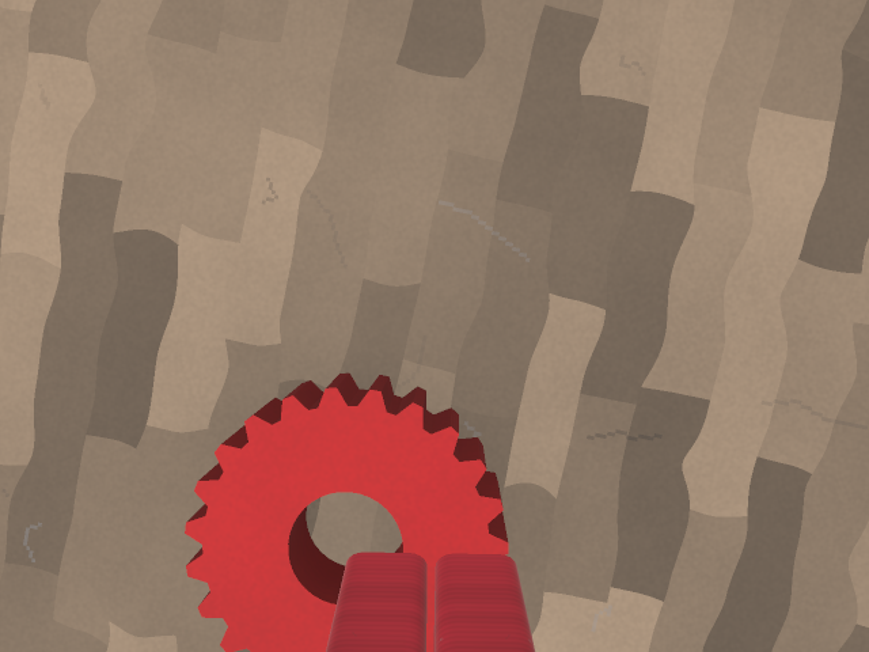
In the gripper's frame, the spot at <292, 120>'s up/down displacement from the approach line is 0.03 meters up.
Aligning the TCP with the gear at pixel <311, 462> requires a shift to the left.
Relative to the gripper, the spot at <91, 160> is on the left.
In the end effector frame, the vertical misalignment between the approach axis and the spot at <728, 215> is 0.02 meters up.
